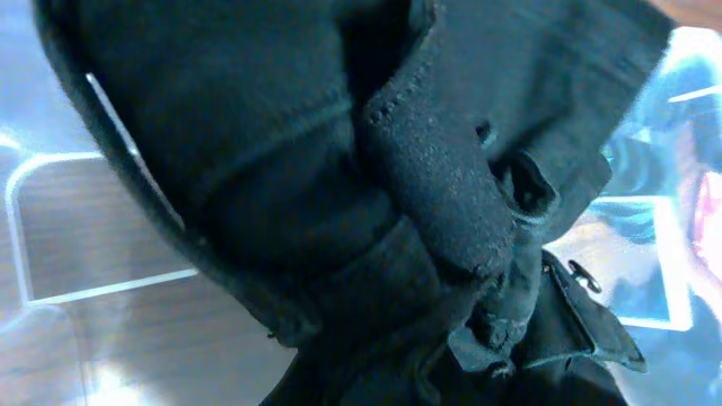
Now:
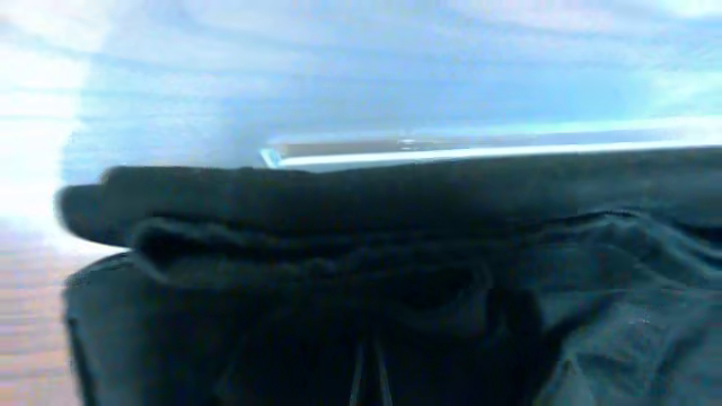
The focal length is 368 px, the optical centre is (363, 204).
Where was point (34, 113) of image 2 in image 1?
out of view
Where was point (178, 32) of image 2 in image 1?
out of view
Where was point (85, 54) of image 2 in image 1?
out of view
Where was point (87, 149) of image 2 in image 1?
out of view
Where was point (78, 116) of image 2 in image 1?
out of view
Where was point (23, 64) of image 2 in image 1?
out of view
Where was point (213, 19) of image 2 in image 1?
out of view
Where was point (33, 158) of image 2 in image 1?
out of view
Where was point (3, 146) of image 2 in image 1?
out of view
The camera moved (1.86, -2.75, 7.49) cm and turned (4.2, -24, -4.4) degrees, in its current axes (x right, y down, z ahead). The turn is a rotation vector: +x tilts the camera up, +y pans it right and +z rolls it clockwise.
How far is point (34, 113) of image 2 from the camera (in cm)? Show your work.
Match in image 1: out of view, so can't triangulate
Estimated depth ≈ 15.8 cm
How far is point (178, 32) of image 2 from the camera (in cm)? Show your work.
Match in image 1: out of view, so can't triangulate
Estimated depth ≈ 16.7 cm
